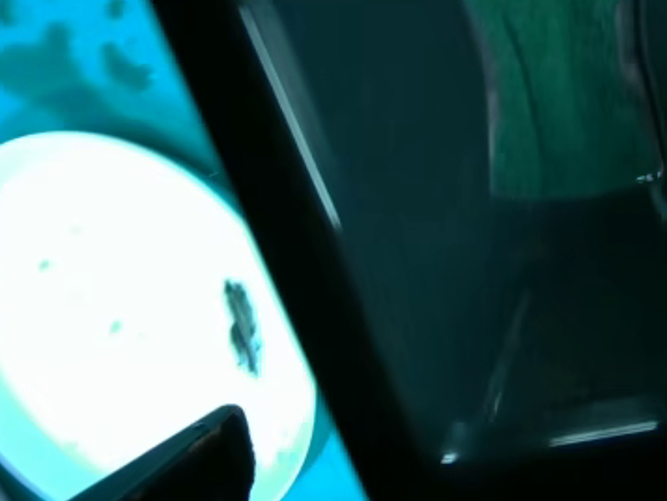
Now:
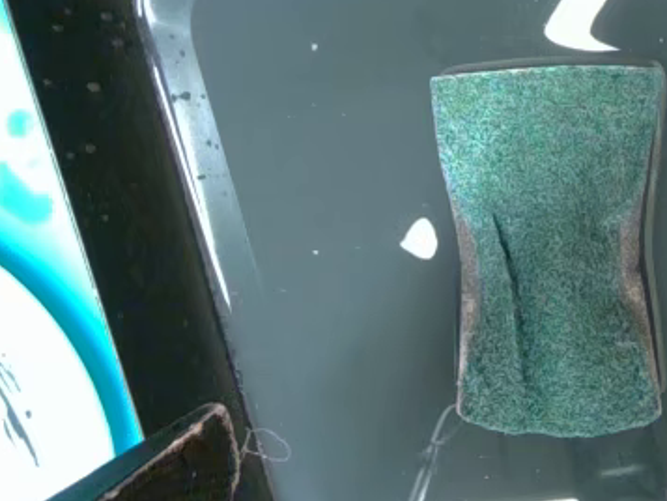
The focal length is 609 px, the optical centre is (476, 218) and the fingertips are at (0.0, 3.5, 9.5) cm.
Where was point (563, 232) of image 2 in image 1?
[560, 19]
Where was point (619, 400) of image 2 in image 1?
[623, 159]
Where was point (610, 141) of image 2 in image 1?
out of view
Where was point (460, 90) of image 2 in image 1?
out of view
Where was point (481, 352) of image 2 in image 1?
[504, 136]
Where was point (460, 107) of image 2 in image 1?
out of view
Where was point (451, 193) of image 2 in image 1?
[467, 2]
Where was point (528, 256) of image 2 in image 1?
[534, 45]
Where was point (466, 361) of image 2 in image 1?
[494, 147]
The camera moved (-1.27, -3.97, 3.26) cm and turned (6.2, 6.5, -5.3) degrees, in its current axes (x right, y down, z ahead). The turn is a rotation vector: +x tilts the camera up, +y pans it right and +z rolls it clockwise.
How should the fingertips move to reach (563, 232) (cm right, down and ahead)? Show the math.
Same point in image 1: (560, 19)
Lens distortion: small
With the camera's turn undone = (560, 19) rotated by (-6.2, -6.5, 5.3) degrees = (503, 96)
Parallax in y = 96 - 232 = -136 px
Pixels from centre = 96 - 218 = -122 px
Depth = (focal length * move down - pixels from centre * move ahead) / parallax = (609 * (-3.97) - (-122) * 3.26) / (-136) = (-2417.73 - (-397.72)) / (-136) = -2020.01 / (-136) = 14.9 cm
Right of the camera = (x - centre x) * depth / focal length = (563 - 476) * 14.9 / 609 = 2.1 cm
Down from the camera = (y - centre y) * depth / focal length = (232 - 218) * 14.9 / 609 = 0.3 cm
Offset = (right, down, depth) - fingertips = (2.1, 0.3, 14.9) - (0.0, 3.5, 9.5) = (2.1, -3.2, 5.4) cm
Is that point where the fingertips would close? no
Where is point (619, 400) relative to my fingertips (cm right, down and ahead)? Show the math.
Same point in image 1: (623, 159)
Lens distortion: small
With the camera's turn undone = (623, 159) rotated by (-6.2, -6.5, 5.3) degrees = (553, 236)
Parallax in y = 236 - 400 = -164 px
Pixels from centre = 236 - 218 = 18 px
Depth = (focal length * move down - pixels from centre * move ahead) / parallax = (609 * (-3.97) - 18 * 3.26) / (-164) = (-2417.73 - 58.68) / (-164) = -2476.41 / (-164) = 15.1 cm
Right of the camera = (x - centre x) * depth / focal length = (619 - 476) * 15.1 / 609 = 3.5 cm
Down from the camera = (y - centre y) * depth / focal length = (400 - 218) * 15.1 / 609 = 4.5 cm
Offset = (right, down, depth) - fingertips = (3.5, 4.5, 15.1) - (0.0, 3.5, 9.5) = (3.5, 1.0, 5.6) cm
Is that point where the fingertips would close? no
